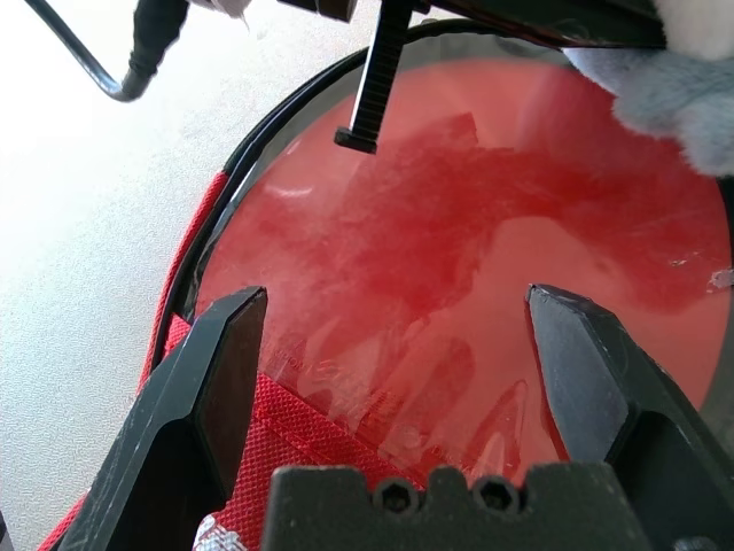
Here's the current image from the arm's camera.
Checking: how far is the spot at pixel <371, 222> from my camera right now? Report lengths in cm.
15.3

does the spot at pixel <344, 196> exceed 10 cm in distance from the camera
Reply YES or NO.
YES

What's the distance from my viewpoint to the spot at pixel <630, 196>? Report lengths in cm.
14.4

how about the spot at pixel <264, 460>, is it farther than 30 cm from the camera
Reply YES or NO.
NO

